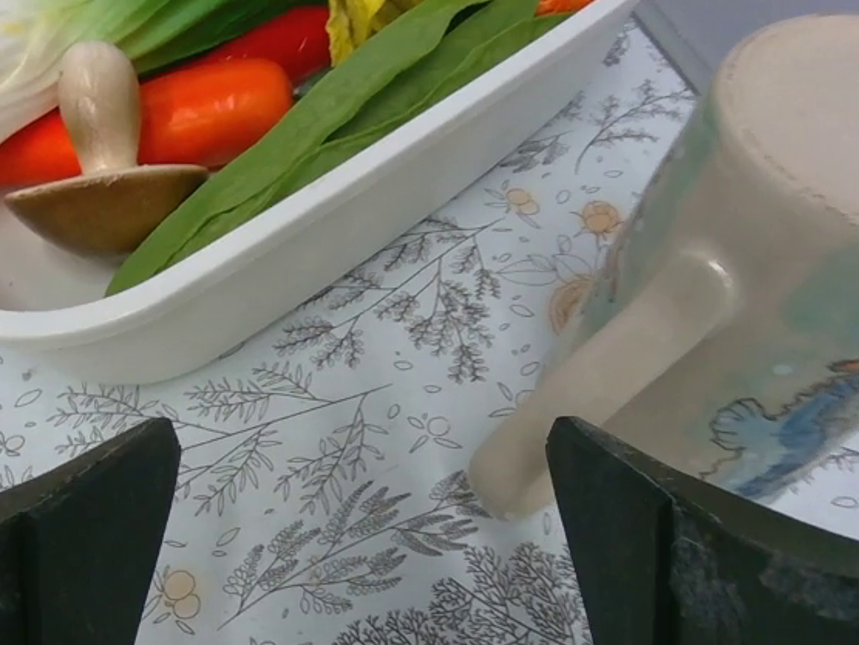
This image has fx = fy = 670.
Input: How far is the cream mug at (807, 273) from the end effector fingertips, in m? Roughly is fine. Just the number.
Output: 0.10
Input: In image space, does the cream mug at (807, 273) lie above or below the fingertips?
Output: above
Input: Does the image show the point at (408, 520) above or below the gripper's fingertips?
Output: below
